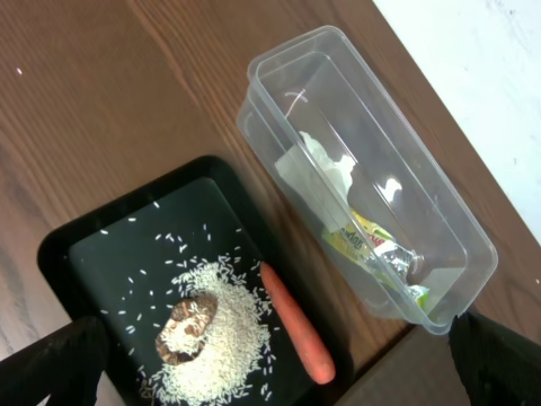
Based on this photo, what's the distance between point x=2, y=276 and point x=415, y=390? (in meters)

0.445

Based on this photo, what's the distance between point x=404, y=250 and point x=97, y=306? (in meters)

0.349

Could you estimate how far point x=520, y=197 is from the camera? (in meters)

0.556

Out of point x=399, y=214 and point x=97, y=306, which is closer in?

point x=97, y=306

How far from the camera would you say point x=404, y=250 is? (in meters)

0.457

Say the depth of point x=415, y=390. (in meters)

0.425

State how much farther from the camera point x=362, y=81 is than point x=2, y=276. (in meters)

0.084

